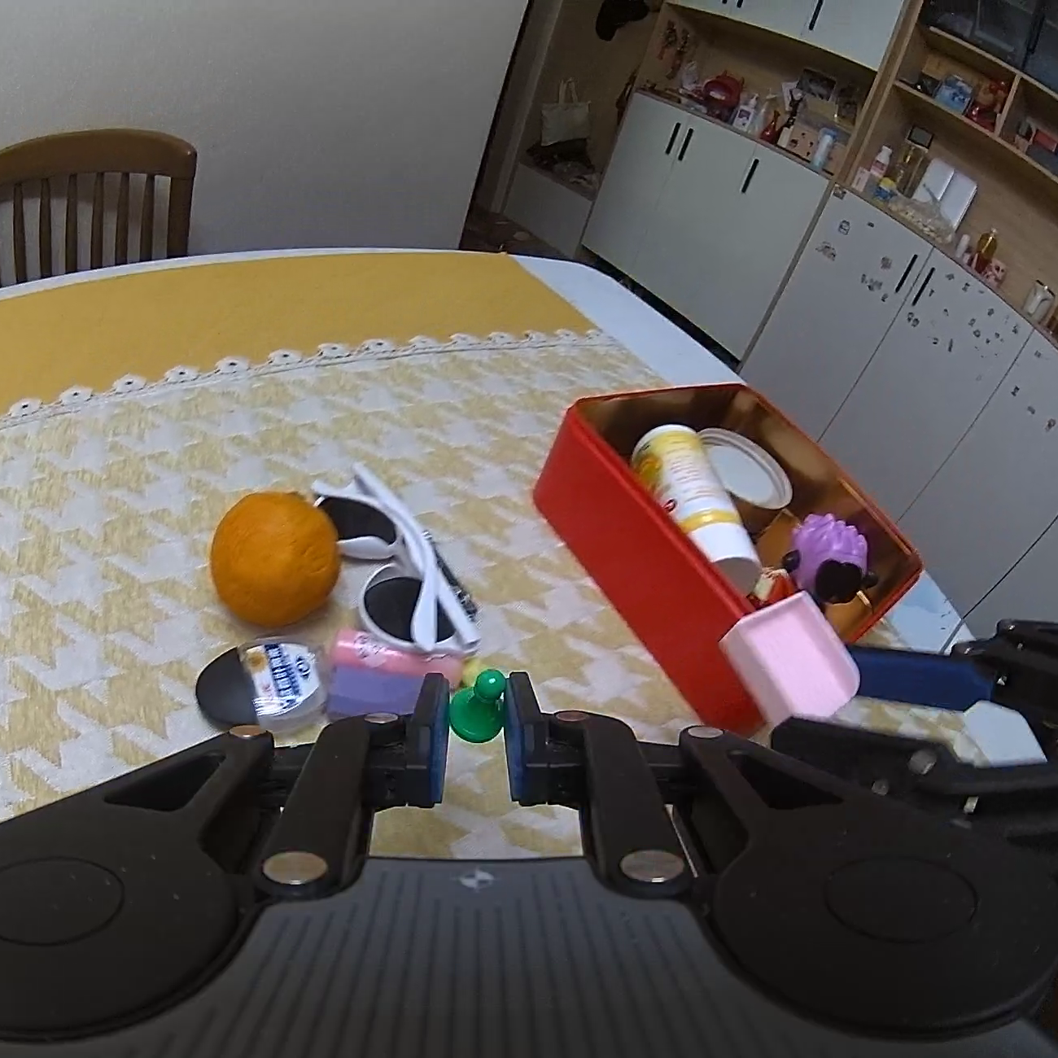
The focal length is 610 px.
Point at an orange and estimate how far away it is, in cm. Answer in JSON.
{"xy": [275, 556], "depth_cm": 21.5}
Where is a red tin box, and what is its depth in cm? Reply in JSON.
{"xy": [659, 582], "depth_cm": 27.0}
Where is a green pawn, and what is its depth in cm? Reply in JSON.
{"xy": [474, 706], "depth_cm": 14.0}
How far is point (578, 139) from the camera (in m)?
2.567
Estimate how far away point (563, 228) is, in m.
2.578
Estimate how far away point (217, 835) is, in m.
0.069
